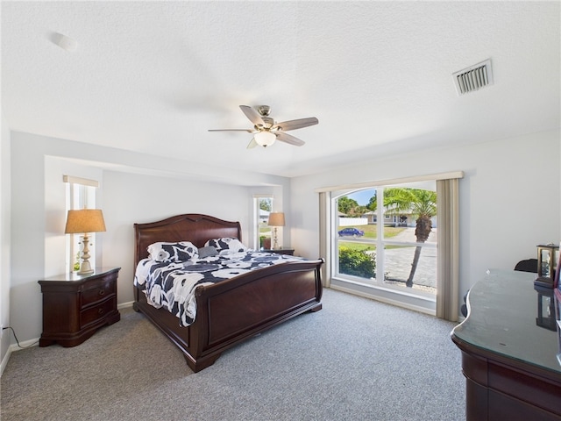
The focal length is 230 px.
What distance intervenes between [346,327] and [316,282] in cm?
75

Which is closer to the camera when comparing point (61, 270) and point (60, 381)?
point (60, 381)

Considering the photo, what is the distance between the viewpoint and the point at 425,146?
3.01 m

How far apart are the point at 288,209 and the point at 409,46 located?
415 centimetres

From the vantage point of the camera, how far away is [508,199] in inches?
106

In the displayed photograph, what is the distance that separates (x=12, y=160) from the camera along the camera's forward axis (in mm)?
2396

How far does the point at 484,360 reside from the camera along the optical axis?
31.4 inches

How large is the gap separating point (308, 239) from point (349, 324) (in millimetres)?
2117

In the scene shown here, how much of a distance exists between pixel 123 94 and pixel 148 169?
179 cm

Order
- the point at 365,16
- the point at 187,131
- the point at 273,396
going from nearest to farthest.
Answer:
the point at 365,16, the point at 273,396, the point at 187,131

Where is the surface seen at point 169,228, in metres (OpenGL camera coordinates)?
(-1.96, -0.32, -4.02)

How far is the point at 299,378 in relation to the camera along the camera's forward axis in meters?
2.01

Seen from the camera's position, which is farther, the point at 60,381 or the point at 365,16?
the point at 60,381

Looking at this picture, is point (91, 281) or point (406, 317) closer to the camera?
point (91, 281)

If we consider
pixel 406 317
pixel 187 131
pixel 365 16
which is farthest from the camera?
pixel 406 317

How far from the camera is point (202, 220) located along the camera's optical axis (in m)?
4.46

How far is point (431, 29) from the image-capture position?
1.17 meters

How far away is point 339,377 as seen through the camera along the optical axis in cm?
202

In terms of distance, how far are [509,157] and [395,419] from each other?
3.02 m

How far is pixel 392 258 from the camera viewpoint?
13.0ft

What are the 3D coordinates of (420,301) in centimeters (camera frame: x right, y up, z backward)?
(210, -136, -341)

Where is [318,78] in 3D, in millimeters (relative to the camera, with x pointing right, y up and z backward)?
(262, 906, -1562)

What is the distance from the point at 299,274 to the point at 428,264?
2073 millimetres
